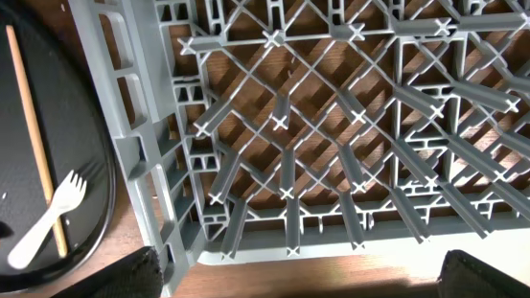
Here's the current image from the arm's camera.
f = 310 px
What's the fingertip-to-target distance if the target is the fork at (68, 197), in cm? 33.2 centimetres from the fingertips.
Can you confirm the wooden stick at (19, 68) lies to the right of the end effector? no
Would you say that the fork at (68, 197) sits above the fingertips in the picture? Yes.
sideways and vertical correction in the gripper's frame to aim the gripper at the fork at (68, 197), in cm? Shift 24.4 centimetres to the left and 10.7 centimetres down.
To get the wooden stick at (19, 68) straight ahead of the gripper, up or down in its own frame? It's up.
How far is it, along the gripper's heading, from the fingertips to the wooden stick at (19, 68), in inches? About 8.3 inches.
